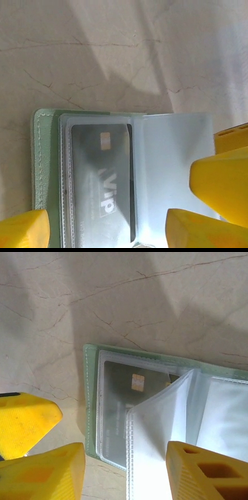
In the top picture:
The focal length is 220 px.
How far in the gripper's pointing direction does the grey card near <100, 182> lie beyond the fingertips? approx. 1.7 inches
